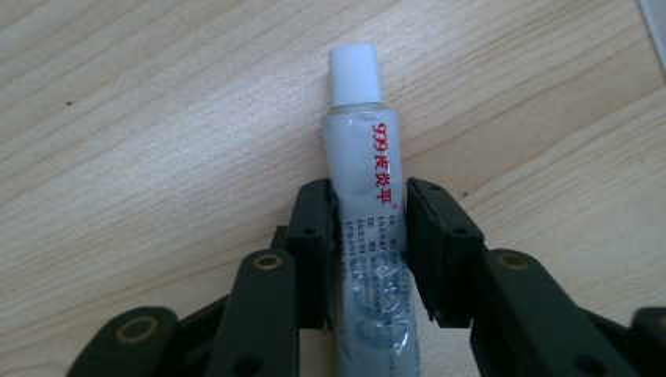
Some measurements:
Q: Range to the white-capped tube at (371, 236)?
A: 8.5 cm
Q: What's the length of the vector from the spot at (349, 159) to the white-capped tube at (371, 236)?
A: 2.0 cm
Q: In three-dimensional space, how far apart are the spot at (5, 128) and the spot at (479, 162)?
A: 15.0 cm
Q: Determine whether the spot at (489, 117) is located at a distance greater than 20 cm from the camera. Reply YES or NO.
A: NO
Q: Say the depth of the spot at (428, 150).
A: 11.3 cm
